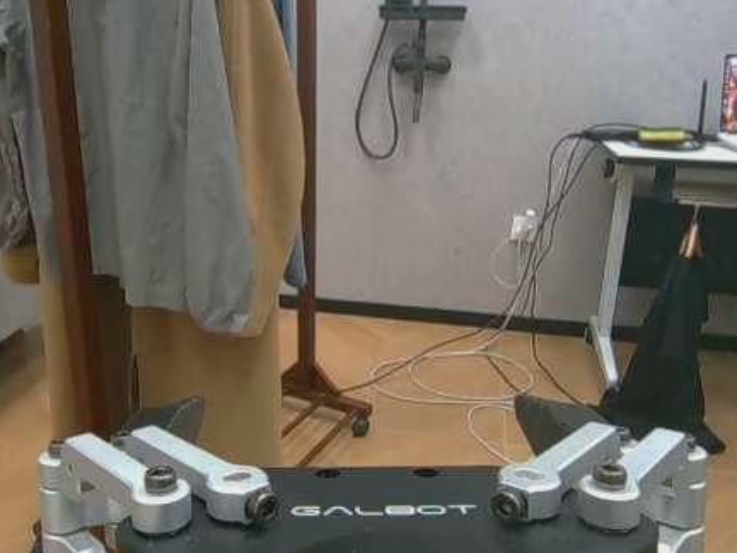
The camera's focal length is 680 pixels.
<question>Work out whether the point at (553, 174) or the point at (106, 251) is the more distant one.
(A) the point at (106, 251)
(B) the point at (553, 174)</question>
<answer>B</answer>
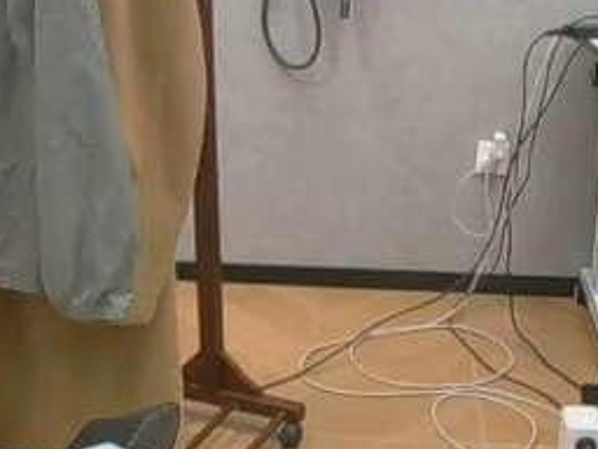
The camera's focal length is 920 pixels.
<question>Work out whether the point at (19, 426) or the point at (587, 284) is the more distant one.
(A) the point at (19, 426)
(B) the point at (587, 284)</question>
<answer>B</answer>
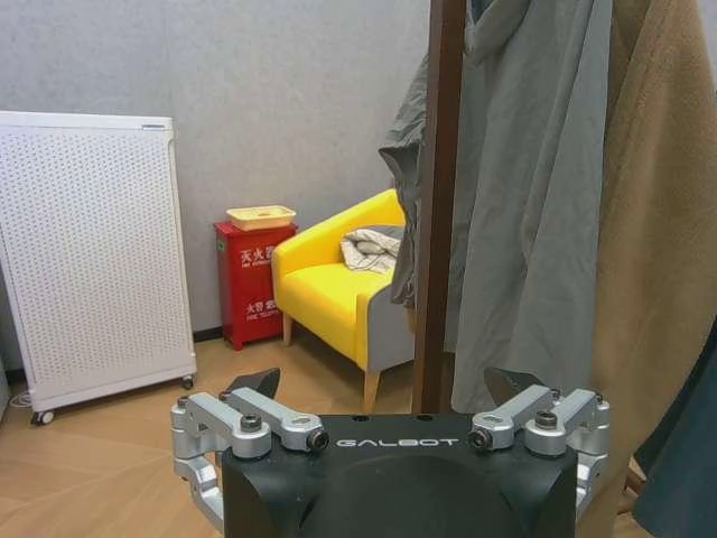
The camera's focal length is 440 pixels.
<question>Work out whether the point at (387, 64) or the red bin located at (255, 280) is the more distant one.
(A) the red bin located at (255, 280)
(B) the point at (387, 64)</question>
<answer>B</answer>
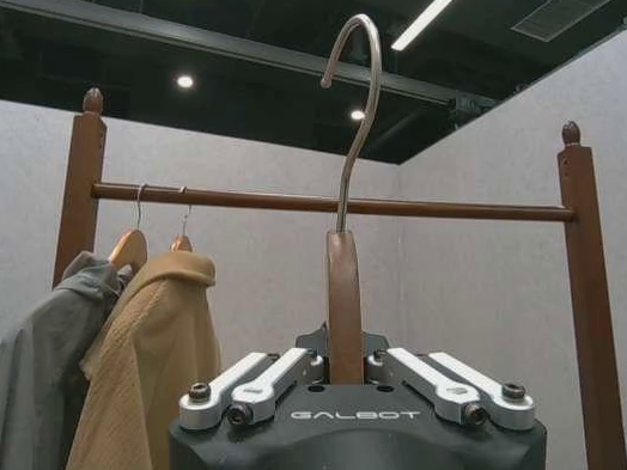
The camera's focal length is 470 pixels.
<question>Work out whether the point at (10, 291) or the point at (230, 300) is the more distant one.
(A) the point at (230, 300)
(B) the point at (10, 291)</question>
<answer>A</answer>
